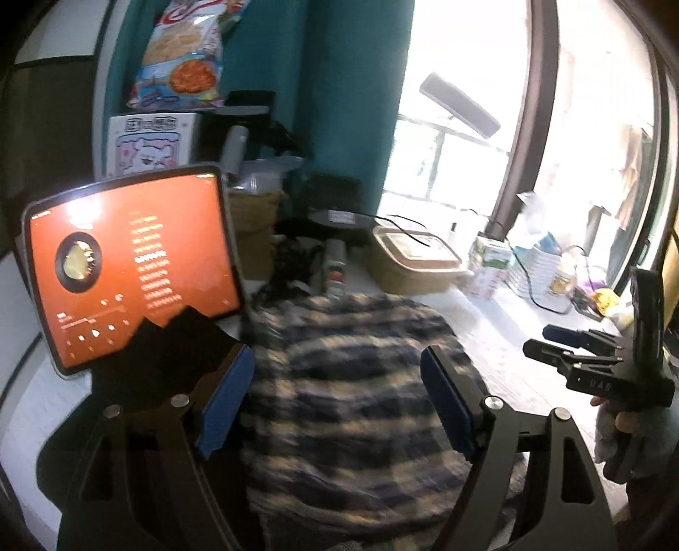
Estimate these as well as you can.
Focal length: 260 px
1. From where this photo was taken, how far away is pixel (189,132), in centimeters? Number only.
24.0
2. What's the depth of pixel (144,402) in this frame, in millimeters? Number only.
152
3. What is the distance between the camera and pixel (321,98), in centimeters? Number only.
32.6
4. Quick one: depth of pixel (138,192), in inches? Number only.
7.6
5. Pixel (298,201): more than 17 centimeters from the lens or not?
Yes.
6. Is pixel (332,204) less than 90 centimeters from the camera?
Yes.
